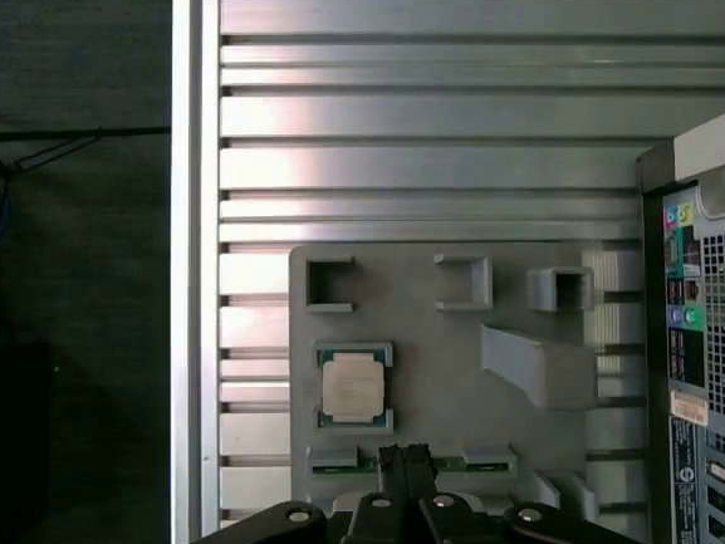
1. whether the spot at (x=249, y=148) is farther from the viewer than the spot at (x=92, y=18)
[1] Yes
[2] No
[2]
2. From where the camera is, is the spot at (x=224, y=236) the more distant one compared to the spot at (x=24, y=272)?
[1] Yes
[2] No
[2]
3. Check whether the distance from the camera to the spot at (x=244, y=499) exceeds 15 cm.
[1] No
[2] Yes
[2]
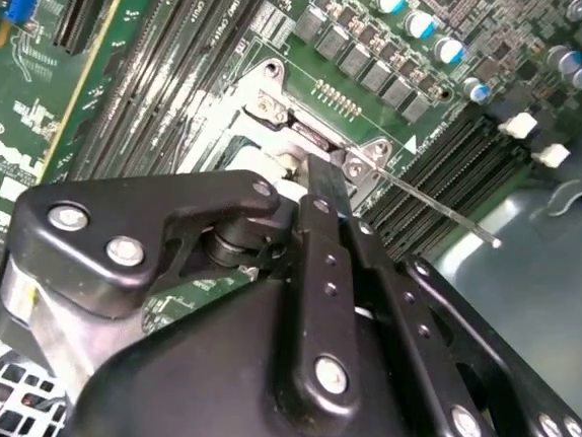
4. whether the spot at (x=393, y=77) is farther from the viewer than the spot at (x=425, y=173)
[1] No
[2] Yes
[1]
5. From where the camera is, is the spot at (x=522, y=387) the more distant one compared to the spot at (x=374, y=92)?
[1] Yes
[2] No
[2]
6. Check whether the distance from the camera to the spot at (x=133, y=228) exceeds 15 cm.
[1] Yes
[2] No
[2]
